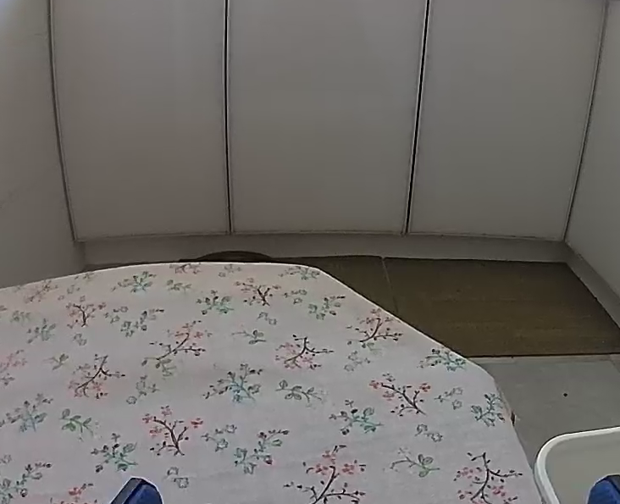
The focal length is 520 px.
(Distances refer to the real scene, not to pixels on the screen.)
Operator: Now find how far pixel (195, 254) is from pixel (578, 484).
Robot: 103.3 centimeters
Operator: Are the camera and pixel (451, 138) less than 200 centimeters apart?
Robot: yes
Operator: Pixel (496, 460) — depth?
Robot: 36.3 centimeters
